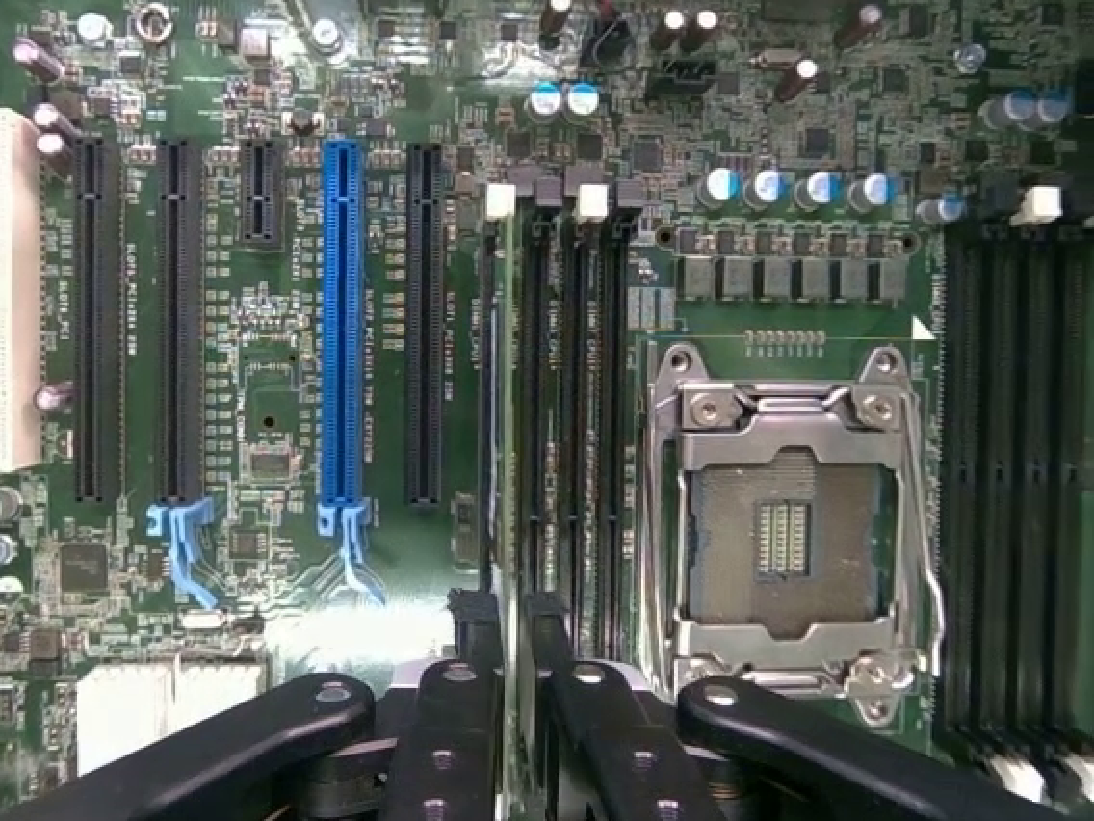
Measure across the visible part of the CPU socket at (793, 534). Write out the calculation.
Actual size ~ 7.7 cm
Edge pixels: (638, 532), (927, 537)
Size in the image = sqrt((927 - 638)**2 + (537 - 532)**2) = 289 px
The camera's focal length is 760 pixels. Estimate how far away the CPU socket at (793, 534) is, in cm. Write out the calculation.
Depth = focal length * actual size / size in the image = 760 * 7.7 / 289 = 20.2 cm
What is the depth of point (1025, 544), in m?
0.20
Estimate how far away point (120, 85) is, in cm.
19.1
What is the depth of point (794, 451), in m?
0.20
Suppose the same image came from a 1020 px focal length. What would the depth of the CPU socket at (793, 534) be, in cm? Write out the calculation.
Depth = focal length * actual size / size in the image = 1020 * 7.7 / 289 = 27.2 cm
